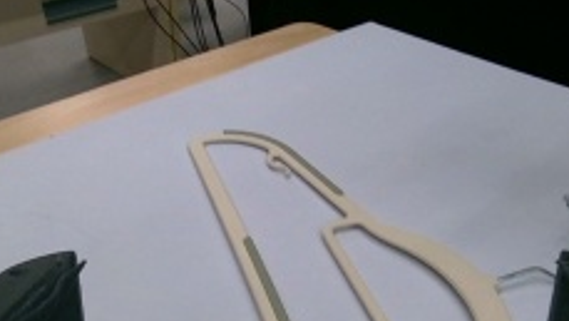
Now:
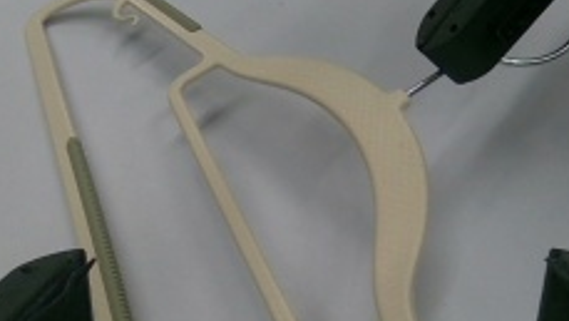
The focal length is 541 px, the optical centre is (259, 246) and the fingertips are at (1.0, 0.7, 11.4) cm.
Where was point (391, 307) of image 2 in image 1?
out of view
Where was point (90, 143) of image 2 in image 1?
[259, 242]
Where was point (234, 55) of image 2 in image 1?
[372, 221]
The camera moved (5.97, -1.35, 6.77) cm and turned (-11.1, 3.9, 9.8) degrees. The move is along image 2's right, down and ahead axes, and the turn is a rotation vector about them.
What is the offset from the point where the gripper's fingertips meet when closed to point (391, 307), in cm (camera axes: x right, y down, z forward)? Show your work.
Match in image 1: out of view, so can't triangulate
Depth ≈ 17.0 cm
Right of the camera = (x − centre x) × depth / focal length = (391 − 259) × 17.0 / 541 = 4.1 cm
Down from the camera = (y − centre y) × depth / focal length = (307 − 246) × 17.0 / 541 = 1.9 cm
From the fingertips = (right, down, depth) − fingertips = (4.1, 1.9, 17.0) − (1.0, 0.7, 11.4) = (3.1, 1.2, 5.6) cm
Would the fingertips close on that exact spot? no
